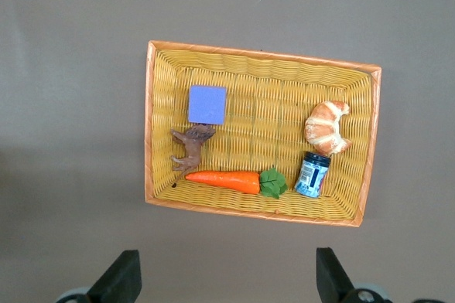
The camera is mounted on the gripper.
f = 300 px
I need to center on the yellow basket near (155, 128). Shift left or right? Left.
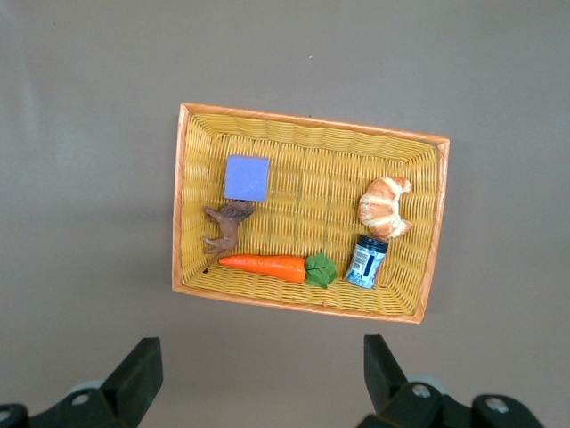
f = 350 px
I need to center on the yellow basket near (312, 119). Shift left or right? Right.
